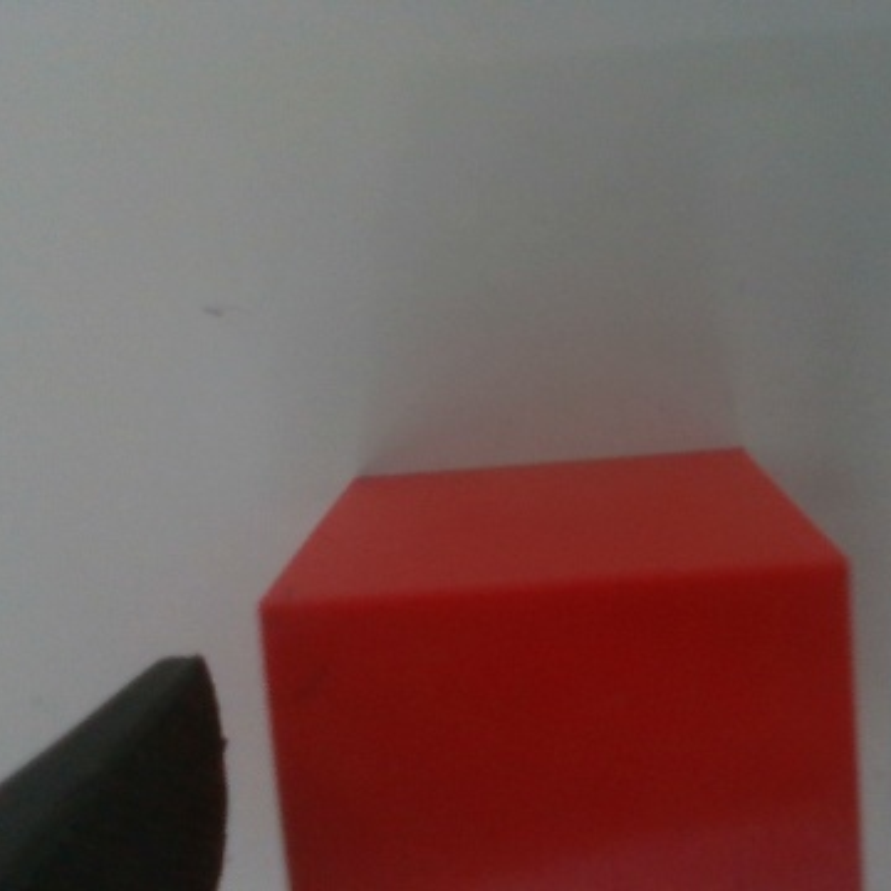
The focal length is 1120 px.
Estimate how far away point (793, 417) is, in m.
0.148
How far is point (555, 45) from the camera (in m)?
0.143
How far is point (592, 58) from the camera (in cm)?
14.3
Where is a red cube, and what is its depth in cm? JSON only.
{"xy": [560, 669], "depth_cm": 9.6}
